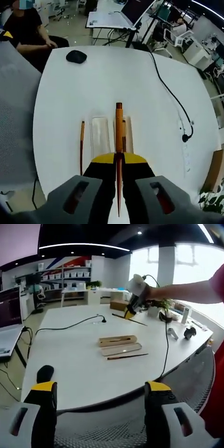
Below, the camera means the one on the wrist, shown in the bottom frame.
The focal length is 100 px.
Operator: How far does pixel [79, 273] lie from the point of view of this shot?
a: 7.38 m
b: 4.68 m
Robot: b
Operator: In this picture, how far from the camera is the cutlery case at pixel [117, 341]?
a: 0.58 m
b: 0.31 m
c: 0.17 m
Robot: a
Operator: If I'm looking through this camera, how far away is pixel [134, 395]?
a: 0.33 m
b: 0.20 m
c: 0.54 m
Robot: a
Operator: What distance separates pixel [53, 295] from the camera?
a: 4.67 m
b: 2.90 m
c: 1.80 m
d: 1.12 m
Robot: a
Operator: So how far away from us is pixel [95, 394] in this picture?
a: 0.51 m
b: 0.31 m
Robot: b
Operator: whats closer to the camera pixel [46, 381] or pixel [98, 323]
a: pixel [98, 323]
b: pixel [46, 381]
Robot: b
